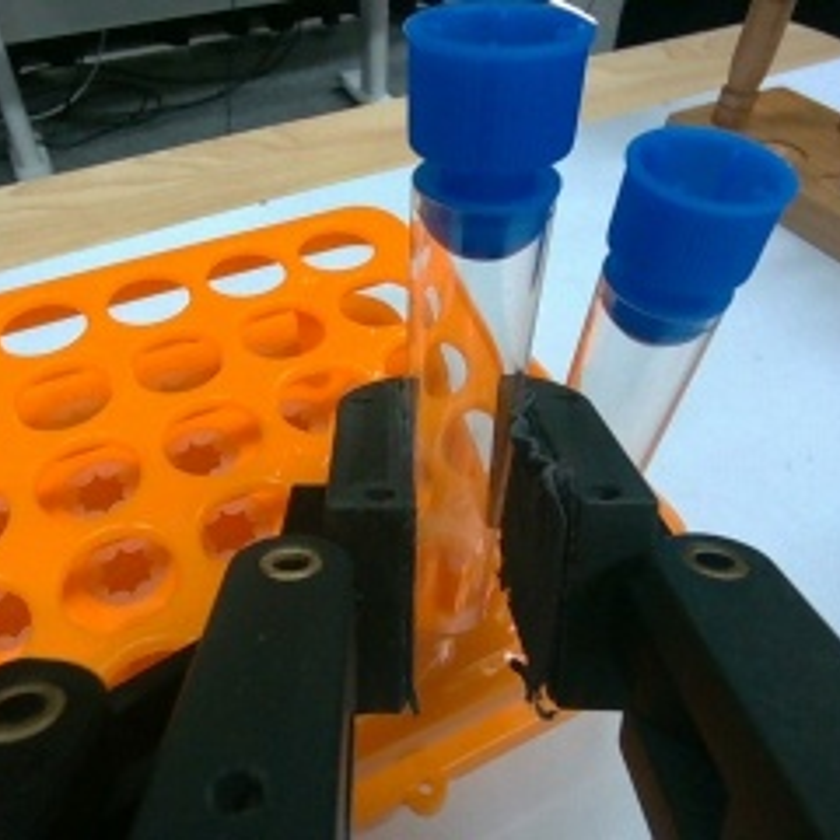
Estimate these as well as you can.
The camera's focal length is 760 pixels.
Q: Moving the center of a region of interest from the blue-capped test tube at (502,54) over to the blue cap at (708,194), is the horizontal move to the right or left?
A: Right
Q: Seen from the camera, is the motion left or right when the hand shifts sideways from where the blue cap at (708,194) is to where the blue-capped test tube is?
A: Left
